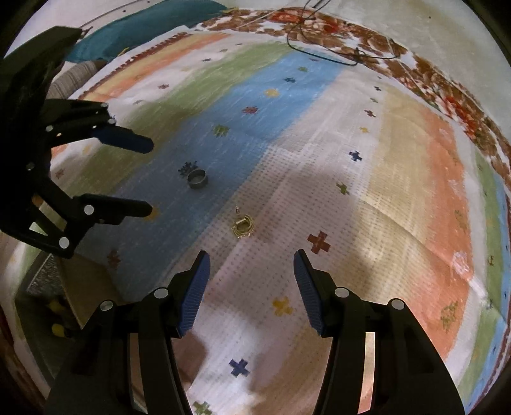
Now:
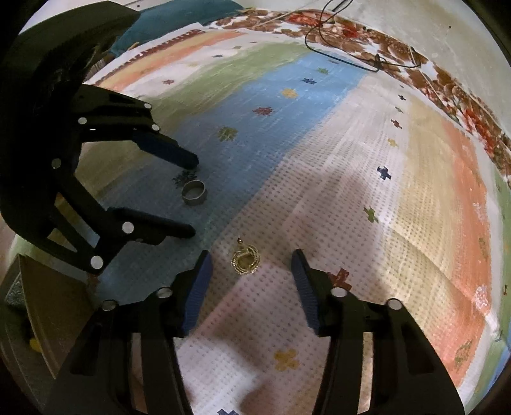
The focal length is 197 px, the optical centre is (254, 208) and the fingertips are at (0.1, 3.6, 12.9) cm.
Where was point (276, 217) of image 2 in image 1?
[265, 193]
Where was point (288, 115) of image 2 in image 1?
[272, 112]
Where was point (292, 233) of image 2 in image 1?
[279, 204]
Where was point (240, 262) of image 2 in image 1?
[239, 228]
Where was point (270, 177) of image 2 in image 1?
[258, 163]
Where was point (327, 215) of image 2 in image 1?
[306, 190]
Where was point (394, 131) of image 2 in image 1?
[367, 120]
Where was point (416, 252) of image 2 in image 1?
[386, 218]
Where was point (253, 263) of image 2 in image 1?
[249, 228]
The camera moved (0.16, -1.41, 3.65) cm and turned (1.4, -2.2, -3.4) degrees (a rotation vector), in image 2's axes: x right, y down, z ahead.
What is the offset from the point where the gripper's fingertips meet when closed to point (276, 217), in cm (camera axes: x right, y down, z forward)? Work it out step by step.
Match in image 1: (265, 193)
Lens distortion: small
With the camera's turn undone = (265, 193) rotated by (-1.4, 2.2, 3.4) degrees = (273, 199)
Shift in y = 199 - 217 = -18 px
Pixels from centre = 199 - 208 = -9 px
Depth = (focal length * move down - pixels from centre * move ahead) / shift = (197 * (-1.41) - (-9) * 3.65) / (-18) = (-277.77 - (-32.85)) / (-18) = -244.92 / (-18) = 13.6 cm
Right of the camera = (x - centre x) * depth / focal length = (276 - 254) * 13.6 / 197 = 1.5 cm
Down from the camera = (y - centre y) * depth / focal length = (217 - 208) * 13.6 / 197 = 0.6 cm
From the fingertips = (right, down, depth) - fingertips = (1.5, 0.6, 13.6) - (0.1, 3.6, 12.9) = (1.4, -3.0, 0.7) cm
Between the fingers? no
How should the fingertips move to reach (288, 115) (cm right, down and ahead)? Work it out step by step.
Match in image 1: (272, 112)
Lens distortion: small
With the camera's turn undone = (272, 112) rotated by (-1.4, 2.2, 3.4) degrees = (285, 119)
Shift in y = 119 - 115 = 4 px, too small to triangulate
Depth by eye ≈ 19.3 cm
Right of the camera ≈ 3.7 cm
Down from the camera ≈ -10.1 cm
From the fingertips = (right, down, depth) - fingertips = (3.7, -10.1, 19.3) - (0.1, 3.6, 12.9) = (3.6, -13.7, 6.4) cm
Between the fingers? no
